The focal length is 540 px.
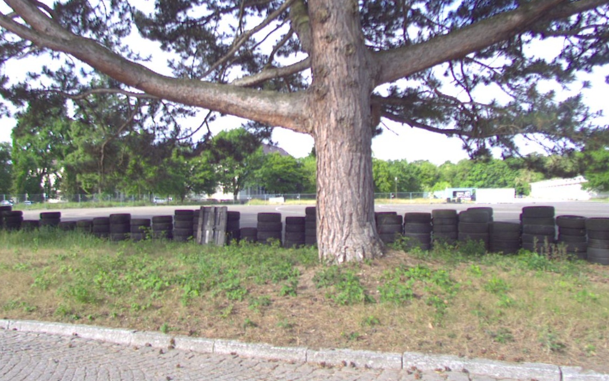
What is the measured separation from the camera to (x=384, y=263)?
762cm

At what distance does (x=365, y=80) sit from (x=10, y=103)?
10.6 meters

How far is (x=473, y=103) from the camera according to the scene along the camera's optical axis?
11348 millimetres

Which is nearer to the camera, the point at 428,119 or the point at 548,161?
the point at 428,119

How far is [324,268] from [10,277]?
5.07 metres

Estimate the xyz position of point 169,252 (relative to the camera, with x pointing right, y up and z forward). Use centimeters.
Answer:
(-306, -137, 1196)

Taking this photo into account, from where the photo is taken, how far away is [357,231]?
7749mm

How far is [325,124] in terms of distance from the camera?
787 centimetres

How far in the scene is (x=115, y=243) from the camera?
591 inches

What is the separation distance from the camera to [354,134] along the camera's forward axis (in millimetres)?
7782

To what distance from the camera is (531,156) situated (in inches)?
518

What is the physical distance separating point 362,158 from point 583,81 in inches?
151

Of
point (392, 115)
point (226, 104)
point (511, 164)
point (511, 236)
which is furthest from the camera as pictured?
point (511, 164)

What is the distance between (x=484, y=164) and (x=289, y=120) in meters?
5.99

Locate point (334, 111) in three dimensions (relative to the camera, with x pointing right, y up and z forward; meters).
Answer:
(0.42, 1.11, 7.78)

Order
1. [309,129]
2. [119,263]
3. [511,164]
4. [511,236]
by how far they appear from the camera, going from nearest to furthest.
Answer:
[309,129] → [119,263] → [511,236] → [511,164]

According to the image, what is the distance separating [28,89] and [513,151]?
11.6 m

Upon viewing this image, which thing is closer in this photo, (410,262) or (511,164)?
(410,262)

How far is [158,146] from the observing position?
44.1 feet

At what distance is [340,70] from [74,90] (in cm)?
784

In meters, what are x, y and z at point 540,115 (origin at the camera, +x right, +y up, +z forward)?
(3.67, 1.14, 8.81)

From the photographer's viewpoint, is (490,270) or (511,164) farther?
(511,164)

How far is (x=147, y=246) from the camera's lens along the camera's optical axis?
13136mm
